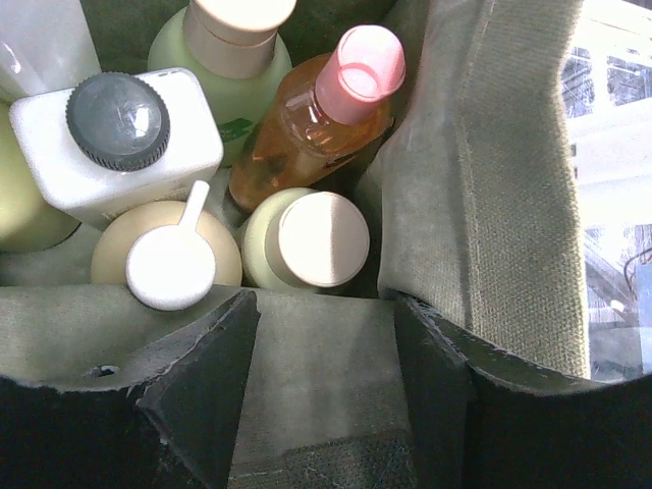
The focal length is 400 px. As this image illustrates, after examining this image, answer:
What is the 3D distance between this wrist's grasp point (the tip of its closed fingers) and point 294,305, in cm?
1.4

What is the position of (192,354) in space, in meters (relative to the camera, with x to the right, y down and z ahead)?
(-0.029, 0.023, 0.087)

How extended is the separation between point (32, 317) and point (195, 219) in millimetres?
60

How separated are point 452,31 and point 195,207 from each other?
11.0 cm

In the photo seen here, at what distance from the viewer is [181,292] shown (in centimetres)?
14.1

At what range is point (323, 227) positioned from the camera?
194 millimetres

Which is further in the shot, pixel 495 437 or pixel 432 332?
pixel 432 332

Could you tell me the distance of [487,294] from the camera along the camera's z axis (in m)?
0.120

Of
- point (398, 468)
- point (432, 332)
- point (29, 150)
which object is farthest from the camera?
point (29, 150)

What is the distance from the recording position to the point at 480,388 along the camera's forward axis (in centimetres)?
6.6

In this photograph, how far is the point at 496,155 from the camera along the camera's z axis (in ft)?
0.405

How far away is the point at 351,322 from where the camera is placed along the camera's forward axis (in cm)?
15.3

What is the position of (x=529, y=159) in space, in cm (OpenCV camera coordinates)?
(6.0, -2.6, 11.7)

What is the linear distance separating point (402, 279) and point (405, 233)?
1.6 centimetres

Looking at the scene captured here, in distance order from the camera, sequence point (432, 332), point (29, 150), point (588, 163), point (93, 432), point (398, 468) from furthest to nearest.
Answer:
point (588, 163)
point (29, 150)
point (398, 468)
point (432, 332)
point (93, 432)

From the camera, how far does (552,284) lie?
111mm

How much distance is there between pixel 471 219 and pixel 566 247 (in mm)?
28

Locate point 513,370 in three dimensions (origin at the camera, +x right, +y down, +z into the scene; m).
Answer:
(0.036, 0.023, 0.075)

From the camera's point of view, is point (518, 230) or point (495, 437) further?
point (518, 230)

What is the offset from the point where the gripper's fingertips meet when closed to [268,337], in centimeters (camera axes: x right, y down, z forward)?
(-2.2, 1.5, -0.1)

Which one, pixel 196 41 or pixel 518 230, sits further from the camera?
pixel 196 41

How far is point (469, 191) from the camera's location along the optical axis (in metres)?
0.128

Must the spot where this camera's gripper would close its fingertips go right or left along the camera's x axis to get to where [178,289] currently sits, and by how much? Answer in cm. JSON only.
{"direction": "left", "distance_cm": 5.2}

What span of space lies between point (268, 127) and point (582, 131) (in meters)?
0.150

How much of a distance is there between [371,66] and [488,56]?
4.9cm

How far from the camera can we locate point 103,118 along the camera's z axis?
0.145m

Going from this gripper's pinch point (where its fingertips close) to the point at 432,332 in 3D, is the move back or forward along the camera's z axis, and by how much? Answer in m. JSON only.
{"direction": "back", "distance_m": 0.049}
